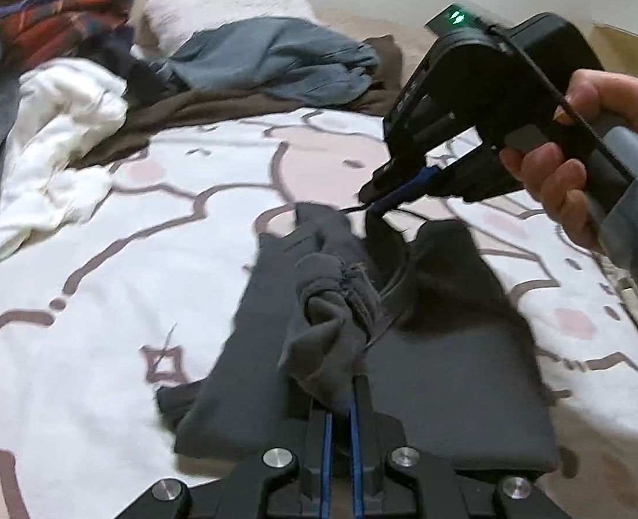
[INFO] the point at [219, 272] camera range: 23.6 centimetres.
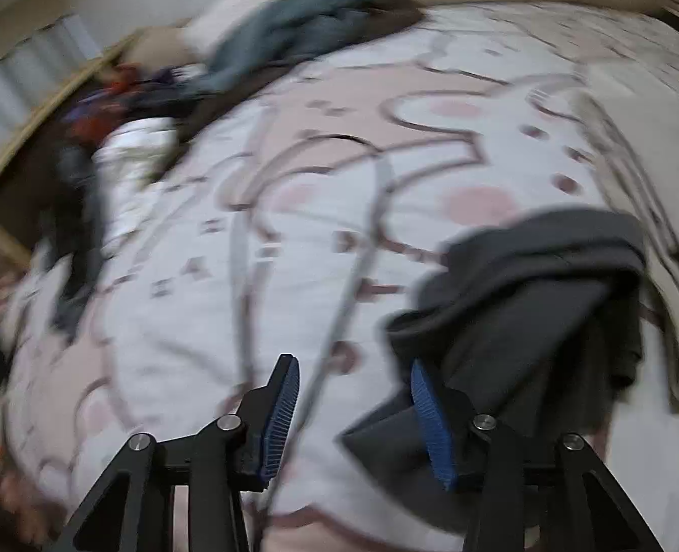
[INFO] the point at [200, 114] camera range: 51.0 centimetres.
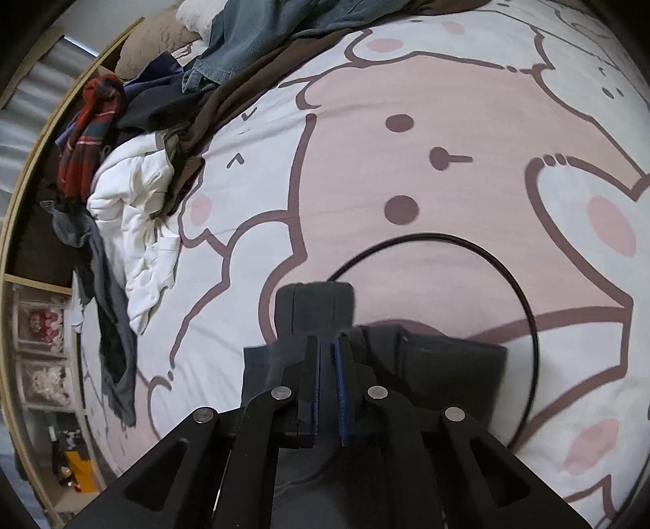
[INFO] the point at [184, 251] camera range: 26.8 centimetres.
